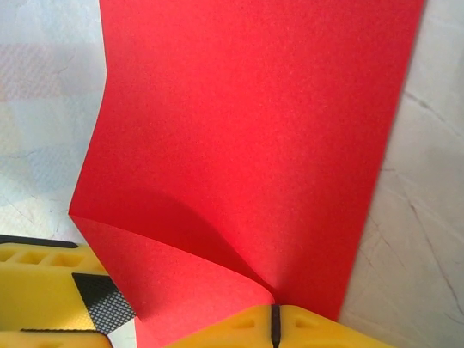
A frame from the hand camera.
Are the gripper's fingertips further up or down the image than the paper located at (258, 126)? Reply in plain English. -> The gripper's fingertips are further down in the image.
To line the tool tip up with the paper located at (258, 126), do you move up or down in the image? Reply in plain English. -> The answer is up.
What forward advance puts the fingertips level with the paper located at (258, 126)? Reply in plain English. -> 0.013 m in the pointing direction.
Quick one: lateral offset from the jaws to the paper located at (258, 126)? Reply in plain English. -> Probably 0.005 m to the left.
